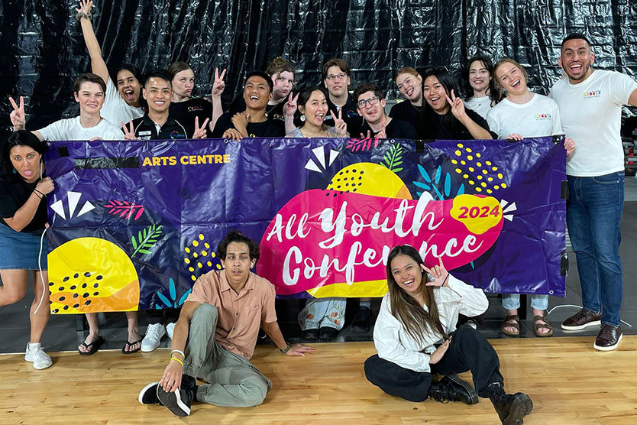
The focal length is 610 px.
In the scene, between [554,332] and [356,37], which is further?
[356,37]

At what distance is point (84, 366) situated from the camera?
3.86m

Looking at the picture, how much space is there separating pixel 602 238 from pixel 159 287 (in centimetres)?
287

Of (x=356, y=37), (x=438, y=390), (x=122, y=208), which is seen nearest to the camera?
(x=438, y=390)

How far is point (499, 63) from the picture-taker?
13.0 ft

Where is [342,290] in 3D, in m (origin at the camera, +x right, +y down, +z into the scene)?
(0.16, 0.51, 4.14)

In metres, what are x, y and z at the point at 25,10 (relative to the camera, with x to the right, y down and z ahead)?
(-4.27, -2.94, 8.79)

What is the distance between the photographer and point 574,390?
3445mm

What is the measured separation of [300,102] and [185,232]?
47.1 inches

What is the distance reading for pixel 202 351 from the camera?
3.33 metres

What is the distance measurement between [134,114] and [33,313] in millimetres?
1788

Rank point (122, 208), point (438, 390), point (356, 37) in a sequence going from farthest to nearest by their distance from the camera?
1. point (356, 37)
2. point (122, 208)
3. point (438, 390)

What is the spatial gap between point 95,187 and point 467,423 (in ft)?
8.68

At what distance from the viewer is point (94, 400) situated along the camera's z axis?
344 cm

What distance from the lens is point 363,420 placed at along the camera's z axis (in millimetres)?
3204

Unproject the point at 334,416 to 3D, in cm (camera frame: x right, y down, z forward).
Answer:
(8, 105, 324)

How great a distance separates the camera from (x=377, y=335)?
3.41 m

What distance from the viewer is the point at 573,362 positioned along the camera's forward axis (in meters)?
3.78

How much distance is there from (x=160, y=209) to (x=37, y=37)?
630 cm

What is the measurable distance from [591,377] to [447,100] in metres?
1.92

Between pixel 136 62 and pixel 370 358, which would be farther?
pixel 136 62

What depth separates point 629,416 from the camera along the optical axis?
126 inches
